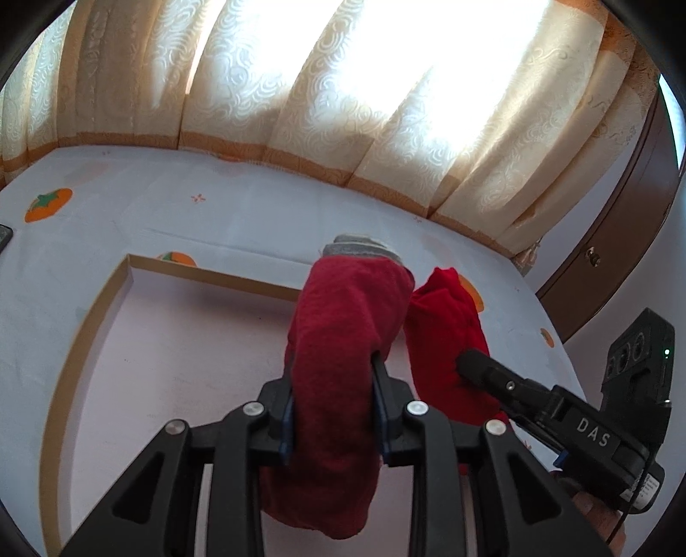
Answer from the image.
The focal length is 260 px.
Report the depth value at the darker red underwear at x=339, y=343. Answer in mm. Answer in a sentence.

I'd say 106 mm.

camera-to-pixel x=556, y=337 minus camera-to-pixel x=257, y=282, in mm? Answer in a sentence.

Pixel x=556, y=337 is 209 mm farther back.

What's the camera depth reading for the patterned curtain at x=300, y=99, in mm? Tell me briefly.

About 276 mm from the camera.

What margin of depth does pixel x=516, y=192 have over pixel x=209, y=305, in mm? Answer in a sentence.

Pixel x=516, y=192 is farther by 243 mm.

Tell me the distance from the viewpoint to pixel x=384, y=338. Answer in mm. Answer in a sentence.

That's 129 mm.

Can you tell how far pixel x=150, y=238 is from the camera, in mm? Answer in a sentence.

It's 190 mm away.

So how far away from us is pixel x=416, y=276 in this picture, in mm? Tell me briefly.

Around 315 mm.

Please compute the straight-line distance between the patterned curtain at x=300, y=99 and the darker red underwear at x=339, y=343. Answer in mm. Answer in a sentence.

My estimate is 329 mm.

